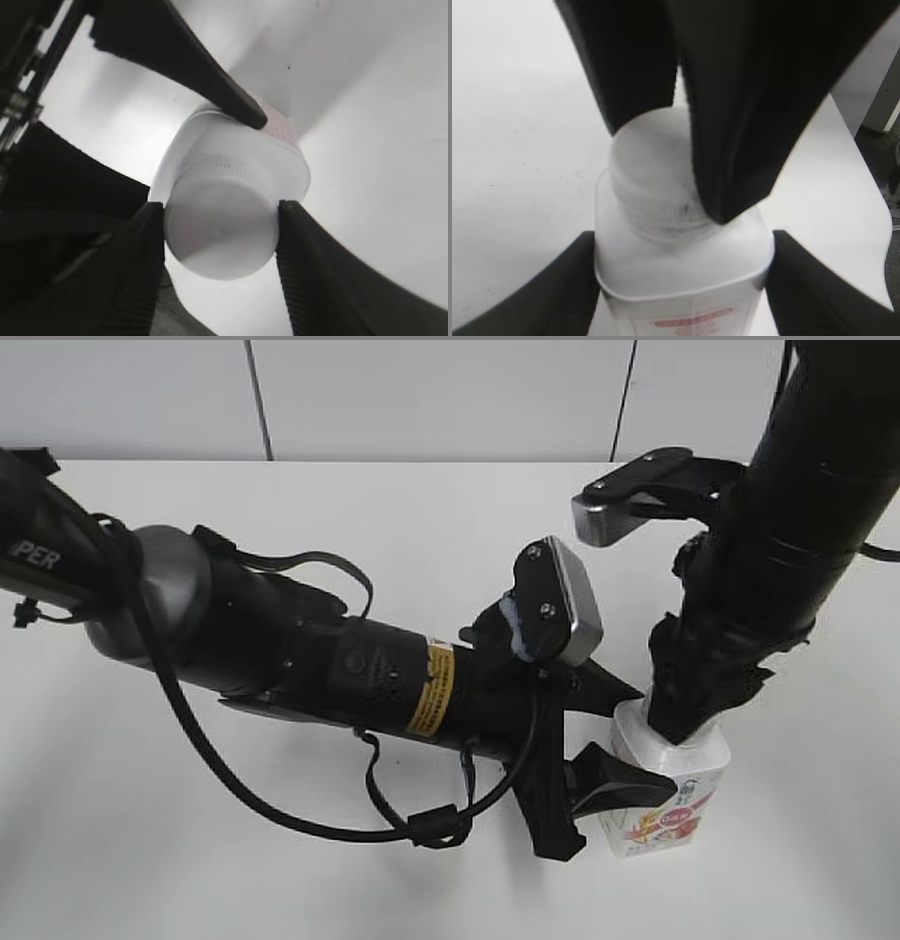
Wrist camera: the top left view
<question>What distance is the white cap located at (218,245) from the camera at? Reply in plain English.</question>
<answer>Roughly 11.4 cm.</answer>
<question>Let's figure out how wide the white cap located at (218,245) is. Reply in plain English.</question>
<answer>About 3.6 cm.</answer>
